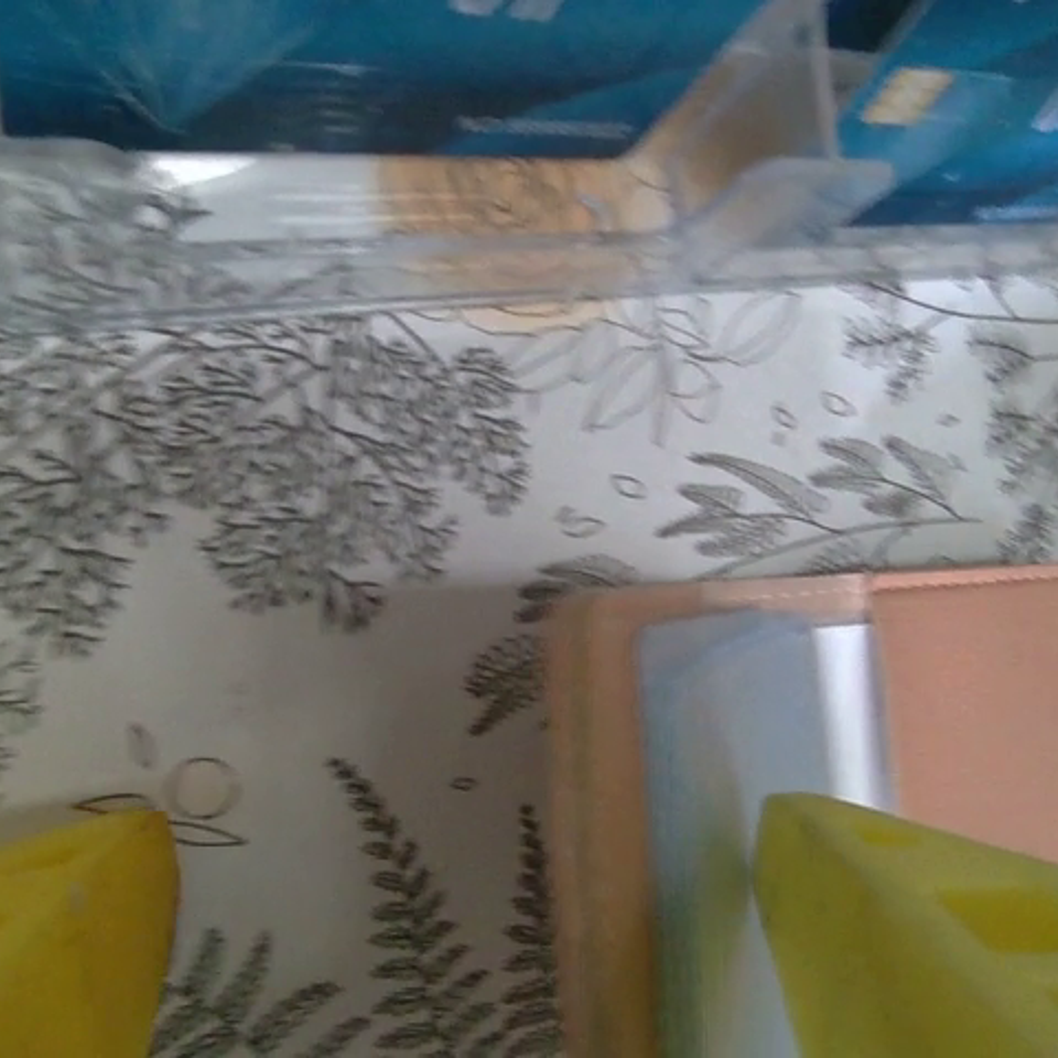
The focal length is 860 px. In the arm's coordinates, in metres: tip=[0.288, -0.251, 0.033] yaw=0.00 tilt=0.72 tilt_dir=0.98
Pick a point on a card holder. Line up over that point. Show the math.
Card holder: at (1015, 704)
Where the gripper would land: (403, 817)
Gap right in the image ≈ 0.103 m
Gap up in the image ≈ 0.010 m
Image right, in the arm's axes = (cos(yaw), sin(yaw)) = (cos(0.00), sin(0.00)) = (1.000, 0.000)
Image up, in the arm's axes = (-sin(yaw), cos(yaw)) = (0.000, 1.000)
Move = gap right × image right + gap up × image up = 0.103 × (1.000, 0.000) + 0.010 × (0.000, 1.000) = (0.103, 0.010) m
New position = tip + move = (0.288, -0.251) + (0.103, 0.010) = (0.391, -0.241) m
Distance to move = √(0.103² + 0.010²) = 0.103 m
Lined up before the move (within 0.02 m)? 0.103 ≥ 0.02, so no
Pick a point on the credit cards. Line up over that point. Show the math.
Credit cards: at (353, 54)
Where the gripper would land: (403, 817)
Gap right in the image ≈ -0.015 m
Gap up in the image ≈ 0.086 m
Image right, in the arm's axes = (cos(yaw), sin(yaw)) = (cos(0.00), sin(0.00)) = (1.000, 0.000)
Image up, in the arm's axes = (-sin(yaw), cos(yaw)) = (0.000, 1.000)
Move = gap right × image right + gap up × image up = -0.015 × (1.000, 0.000) + 0.086 × (0.000, 1.000) = (-0.015, 0.086) m
New position = tip + move = (0.288, -0.251) + (-0.015, 0.086) = (0.273, -0.165) m
Distance to move = √((-0.015)² + 0.086²) = 0.087 m
Lined up before the move (within 0.02 m)? 0.087 ≥ 0.02, so no
